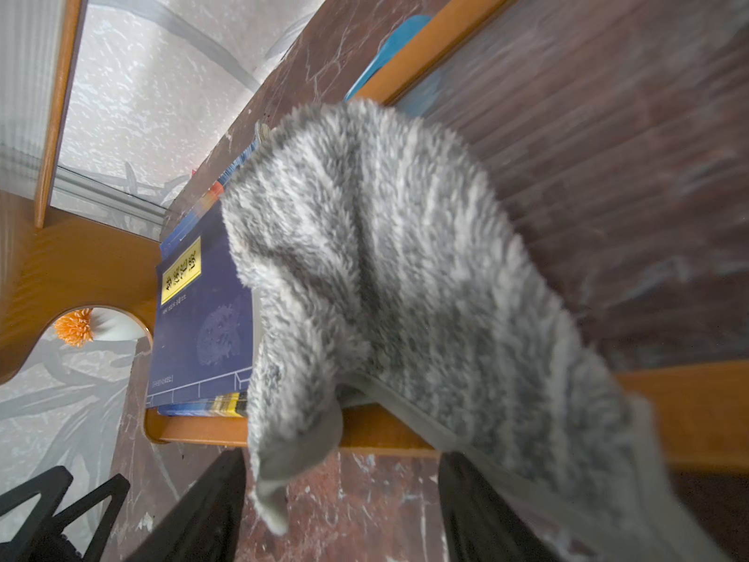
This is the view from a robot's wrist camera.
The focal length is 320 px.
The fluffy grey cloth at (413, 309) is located 0.050 meters from the end effector's fingertips.
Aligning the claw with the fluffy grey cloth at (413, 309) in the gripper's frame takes 0.024 meters to the right and 0.033 meters up.
